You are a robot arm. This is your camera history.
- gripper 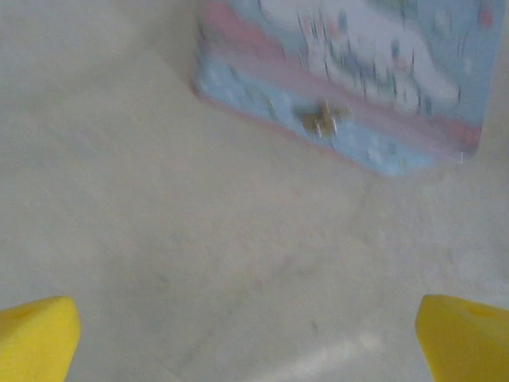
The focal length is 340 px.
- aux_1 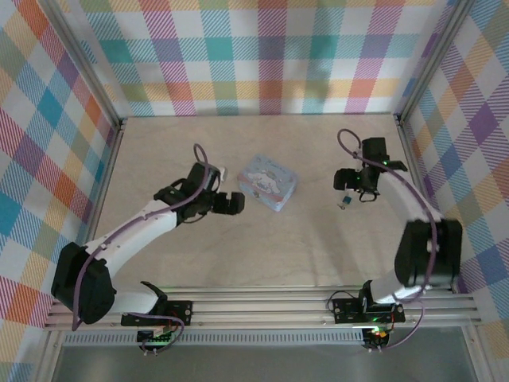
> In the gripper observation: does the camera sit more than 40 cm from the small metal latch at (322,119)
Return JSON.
{"estimate": false}
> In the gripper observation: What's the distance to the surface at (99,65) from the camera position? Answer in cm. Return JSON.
{"estimate_cm": 22.0}
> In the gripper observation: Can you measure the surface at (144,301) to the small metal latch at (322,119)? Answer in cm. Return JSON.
{"estimate_cm": 15.6}
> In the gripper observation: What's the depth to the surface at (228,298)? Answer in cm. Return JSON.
{"estimate_cm": 22.1}
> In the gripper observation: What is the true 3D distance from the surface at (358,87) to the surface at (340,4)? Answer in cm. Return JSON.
{"estimate_cm": 4.9}
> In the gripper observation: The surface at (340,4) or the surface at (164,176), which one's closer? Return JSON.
{"estimate": "surface at (340,4)"}
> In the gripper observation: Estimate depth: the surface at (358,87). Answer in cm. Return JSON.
{"estimate_cm": 18.1}
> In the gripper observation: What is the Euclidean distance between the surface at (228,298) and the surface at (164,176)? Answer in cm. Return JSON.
{"estimate_cm": 9.1}
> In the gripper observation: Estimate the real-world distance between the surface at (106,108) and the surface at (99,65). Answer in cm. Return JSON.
{"estimate_cm": 3.0}
